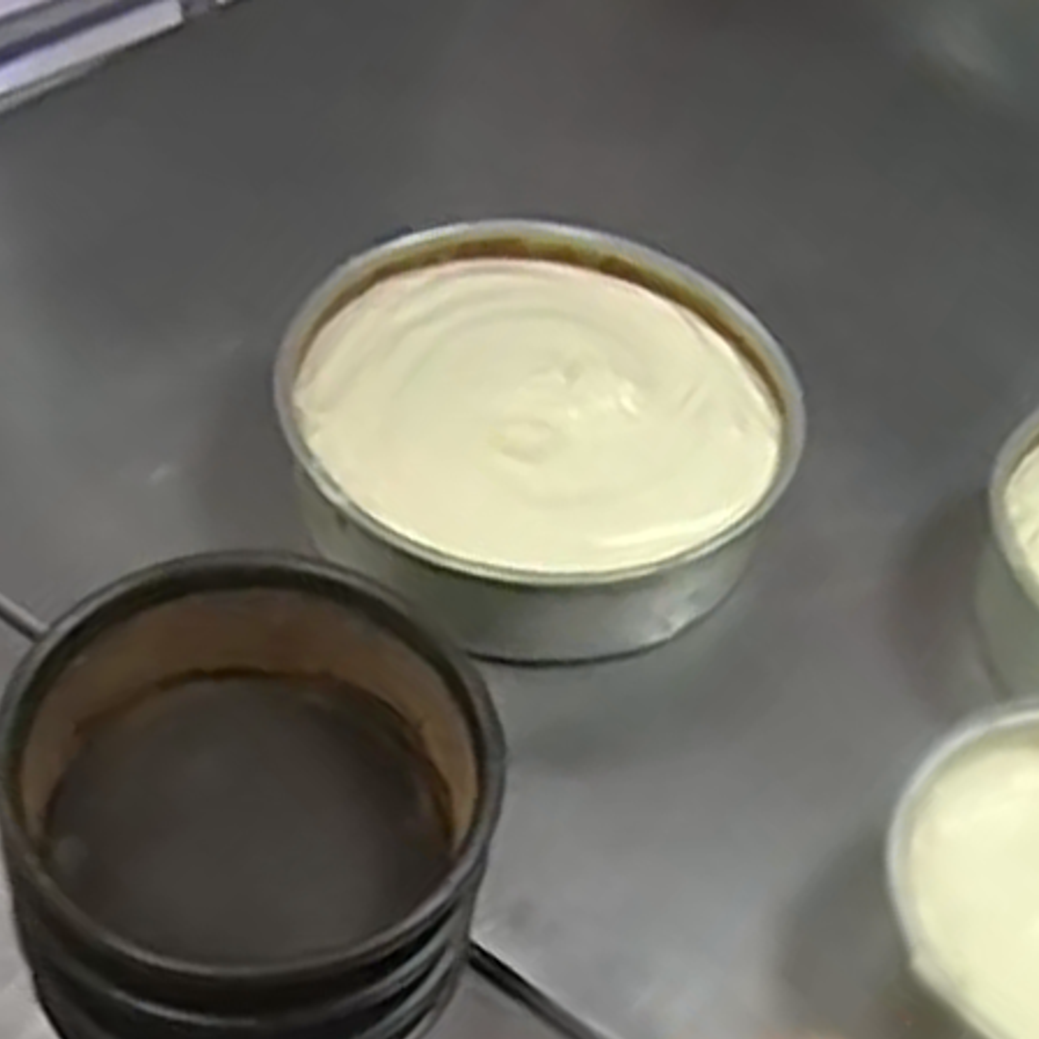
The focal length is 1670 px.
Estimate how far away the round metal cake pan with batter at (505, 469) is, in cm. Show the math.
Edges: (278, 423), (804, 423)
Real size ≈ 27.9 cm
Size in pixels = 804 − 278 = 526 px
Distance from the camera = focal length × real size ÷ size in pixels = 1670 × 27.9 ÷ 526 = 88.6 cm
